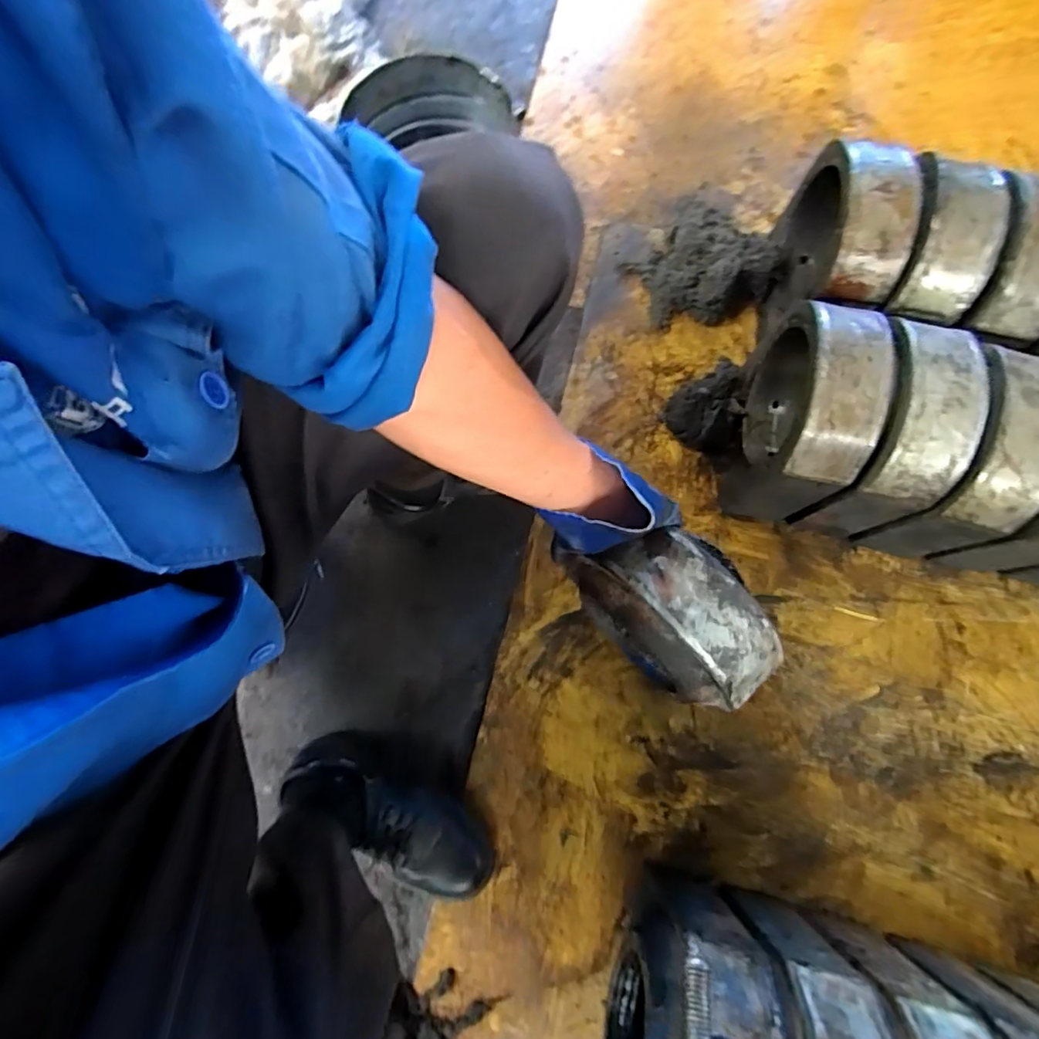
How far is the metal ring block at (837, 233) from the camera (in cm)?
74.7
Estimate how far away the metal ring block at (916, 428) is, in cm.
67.8
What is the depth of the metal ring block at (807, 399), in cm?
68.5
